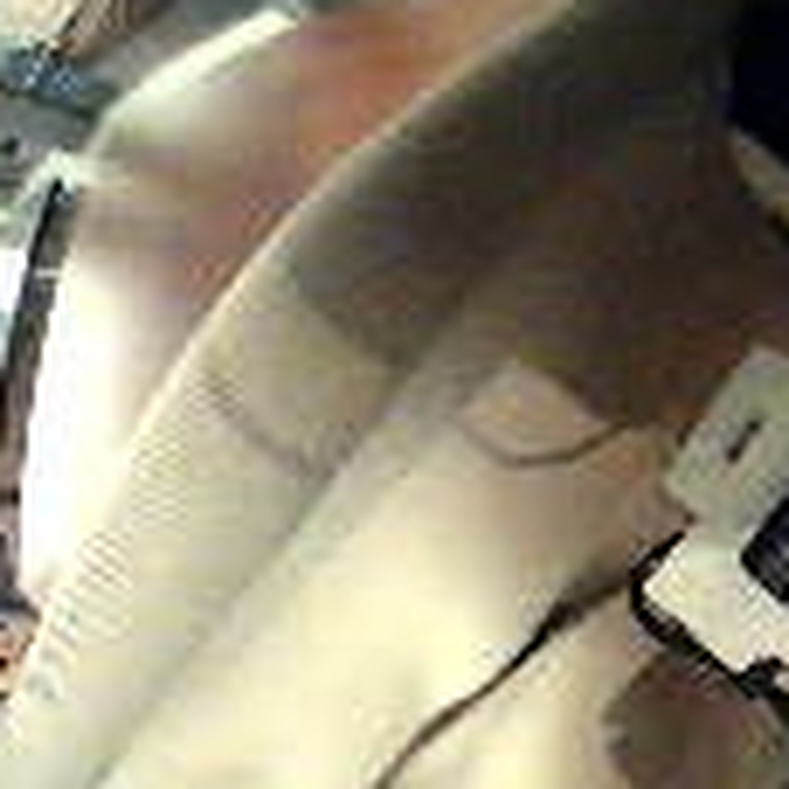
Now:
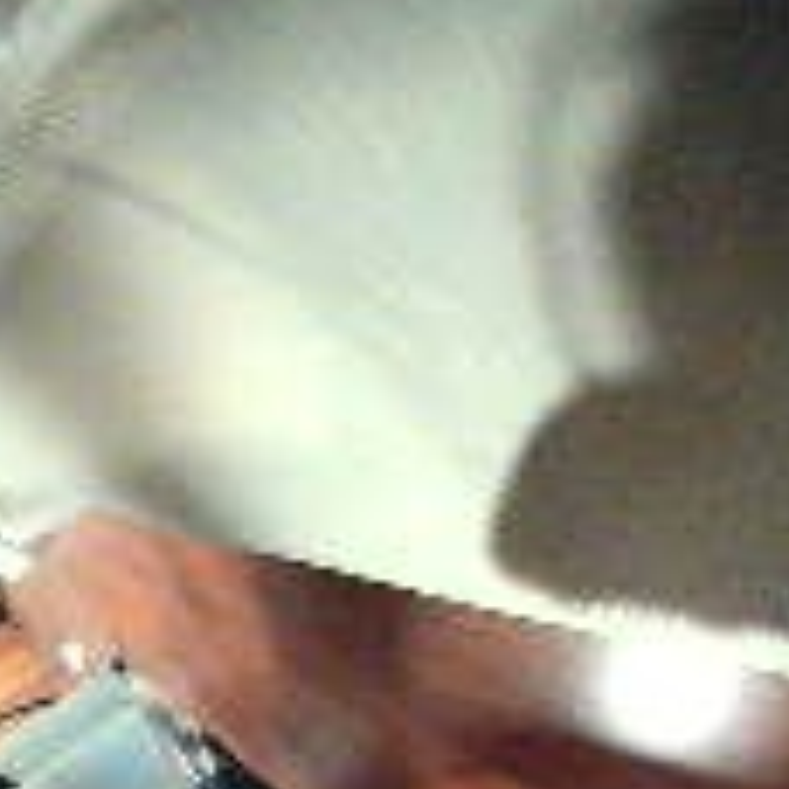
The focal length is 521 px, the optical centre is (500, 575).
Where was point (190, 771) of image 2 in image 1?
out of view
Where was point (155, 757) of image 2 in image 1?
out of view
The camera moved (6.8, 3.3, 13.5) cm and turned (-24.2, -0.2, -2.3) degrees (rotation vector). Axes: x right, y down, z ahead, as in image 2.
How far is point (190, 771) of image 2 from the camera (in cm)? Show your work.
Match in image 1: out of view, so can't triangulate
Depth by eye ≈ 38.0 cm
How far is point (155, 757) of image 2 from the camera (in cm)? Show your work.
Match in image 1: out of view, so can't triangulate
Depth by eye ≈ 36.3 cm
